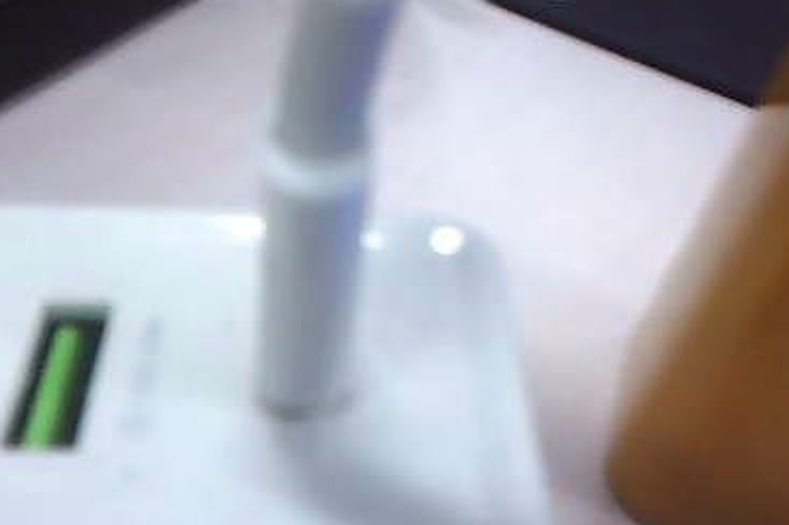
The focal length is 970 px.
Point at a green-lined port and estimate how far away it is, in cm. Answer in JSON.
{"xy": [50, 412], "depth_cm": 7.1}
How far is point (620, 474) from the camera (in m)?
0.184
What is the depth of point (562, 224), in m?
0.244
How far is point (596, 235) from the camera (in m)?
0.243
